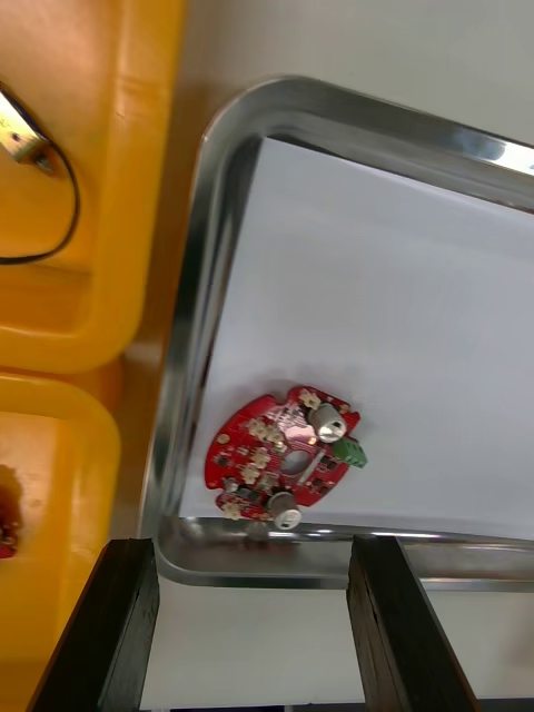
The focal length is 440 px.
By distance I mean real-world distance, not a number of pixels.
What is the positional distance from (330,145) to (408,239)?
63 millimetres

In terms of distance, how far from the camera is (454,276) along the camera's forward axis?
23.3 centimetres

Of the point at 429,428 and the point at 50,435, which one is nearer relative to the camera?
the point at 50,435

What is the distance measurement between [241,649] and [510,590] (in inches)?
7.69

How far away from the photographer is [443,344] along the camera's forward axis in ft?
0.812

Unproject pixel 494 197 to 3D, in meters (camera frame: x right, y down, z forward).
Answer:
(0.121, -0.075, 0.220)

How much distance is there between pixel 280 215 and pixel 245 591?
9.84 inches

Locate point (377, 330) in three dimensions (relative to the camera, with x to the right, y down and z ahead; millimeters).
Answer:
(66, -8, 237)

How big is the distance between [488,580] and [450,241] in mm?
227

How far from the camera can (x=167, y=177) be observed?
7.61 inches

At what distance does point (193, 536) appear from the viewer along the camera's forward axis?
0.837ft

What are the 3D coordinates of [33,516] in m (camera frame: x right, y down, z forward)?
(-0.125, 0.097, 0.244)

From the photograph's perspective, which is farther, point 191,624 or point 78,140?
point 191,624

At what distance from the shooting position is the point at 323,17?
0.181m

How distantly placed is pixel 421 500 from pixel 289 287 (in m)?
0.177

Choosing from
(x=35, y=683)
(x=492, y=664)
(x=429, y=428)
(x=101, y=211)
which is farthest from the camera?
(x=492, y=664)

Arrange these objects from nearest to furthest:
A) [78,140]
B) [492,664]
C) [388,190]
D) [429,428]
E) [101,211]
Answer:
[101,211] < [78,140] < [388,190] < [429,428] < [492,664]

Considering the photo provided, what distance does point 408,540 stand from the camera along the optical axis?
29.8 cm

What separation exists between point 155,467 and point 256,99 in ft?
0.551

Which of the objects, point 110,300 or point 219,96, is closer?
point 110,300

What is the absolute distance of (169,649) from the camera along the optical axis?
12.12 inches

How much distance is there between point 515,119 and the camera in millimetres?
210

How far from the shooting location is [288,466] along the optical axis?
254 mm
